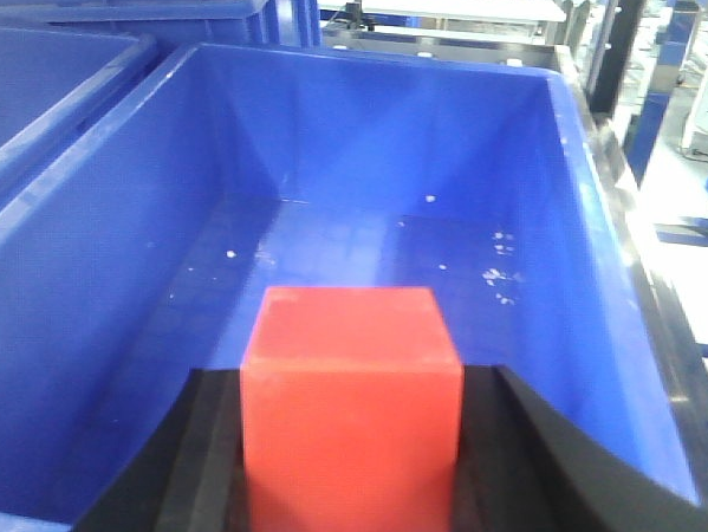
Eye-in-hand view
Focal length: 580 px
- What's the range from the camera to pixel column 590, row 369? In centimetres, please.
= 30.8
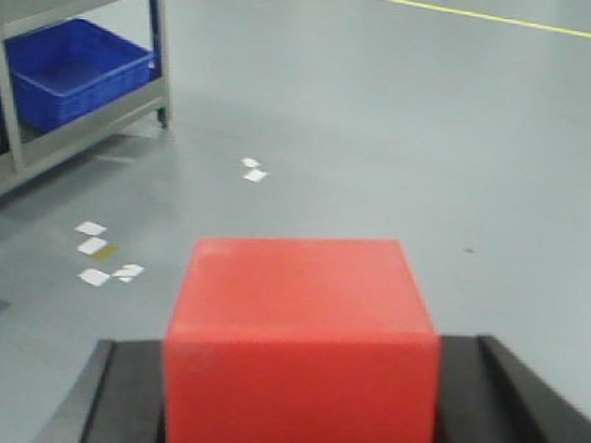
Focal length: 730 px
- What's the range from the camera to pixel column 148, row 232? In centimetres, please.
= 190.0
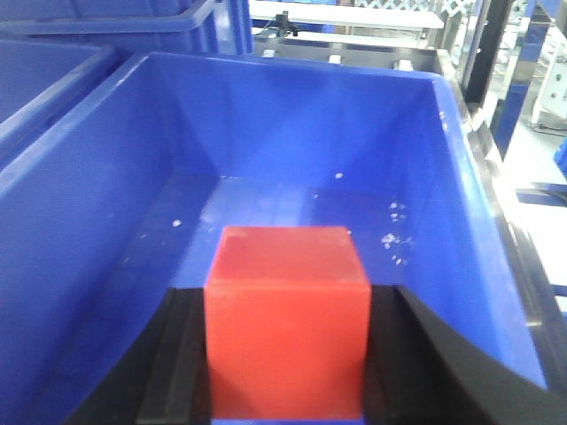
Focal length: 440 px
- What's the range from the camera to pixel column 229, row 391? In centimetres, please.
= 7.5
